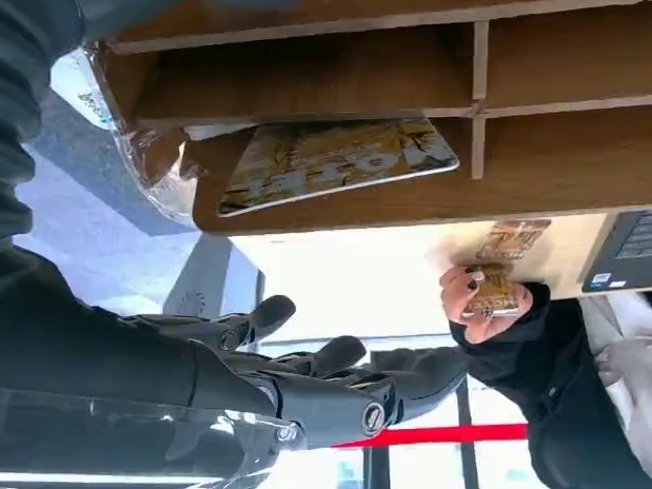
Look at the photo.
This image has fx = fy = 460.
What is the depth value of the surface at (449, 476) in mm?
3192 mm
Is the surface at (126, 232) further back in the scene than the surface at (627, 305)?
yes
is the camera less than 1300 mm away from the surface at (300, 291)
yes
